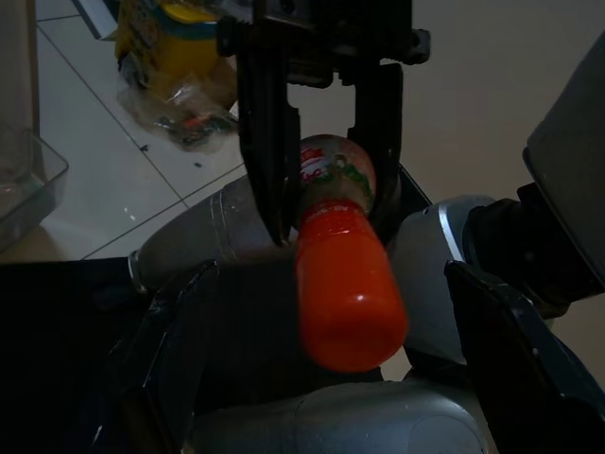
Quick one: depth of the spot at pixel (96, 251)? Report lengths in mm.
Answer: 788 mm.
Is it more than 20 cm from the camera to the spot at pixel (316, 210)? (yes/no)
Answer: no
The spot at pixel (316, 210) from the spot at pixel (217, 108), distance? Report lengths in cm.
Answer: Close to 88.7 cm.
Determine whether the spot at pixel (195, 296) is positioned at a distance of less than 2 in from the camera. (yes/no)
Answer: no
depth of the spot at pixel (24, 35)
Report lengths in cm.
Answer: It's 34.6 cm away.
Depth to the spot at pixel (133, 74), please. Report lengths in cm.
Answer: Roughly 92.2 cm from the viewpoint.
